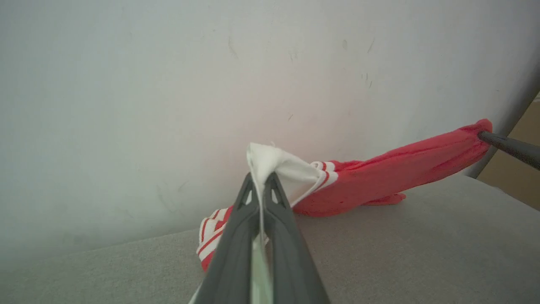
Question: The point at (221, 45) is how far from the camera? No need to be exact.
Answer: Approx. 11 in

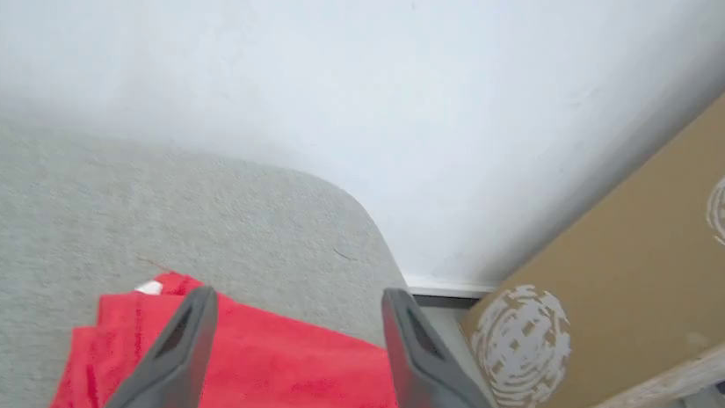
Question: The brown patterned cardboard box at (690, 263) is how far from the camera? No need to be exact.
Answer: Approx. 24 in

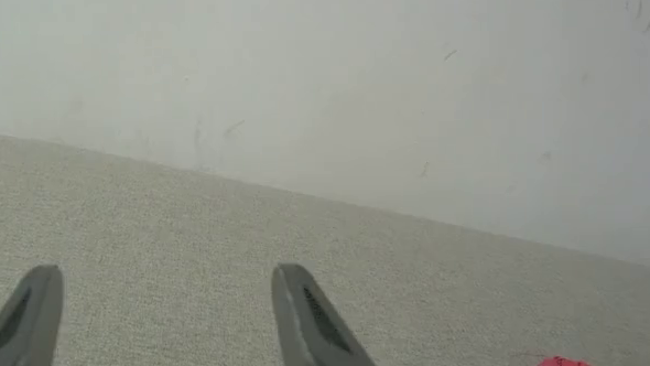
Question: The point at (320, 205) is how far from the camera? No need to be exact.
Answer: Approx. 18 in

